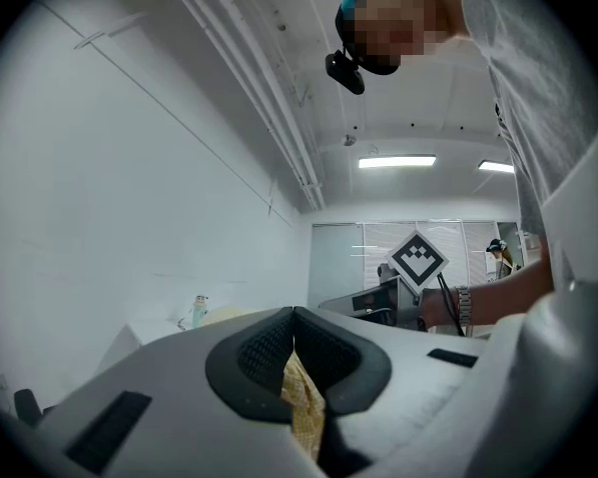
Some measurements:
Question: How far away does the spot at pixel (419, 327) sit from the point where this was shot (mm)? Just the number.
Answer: 163

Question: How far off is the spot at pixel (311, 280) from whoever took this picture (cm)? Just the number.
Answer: 308.9

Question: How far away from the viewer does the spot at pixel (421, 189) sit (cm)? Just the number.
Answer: 278.1

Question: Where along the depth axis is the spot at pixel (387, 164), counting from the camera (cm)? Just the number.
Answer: 196.8

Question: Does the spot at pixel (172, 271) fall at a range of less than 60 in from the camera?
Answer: Yep

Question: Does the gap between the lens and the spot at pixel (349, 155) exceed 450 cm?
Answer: Nope

